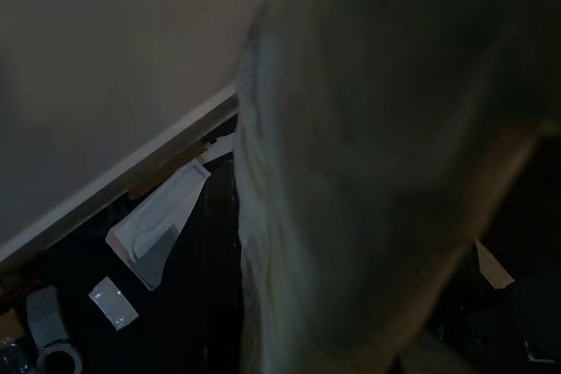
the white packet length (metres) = 0.070
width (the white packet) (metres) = 0.035
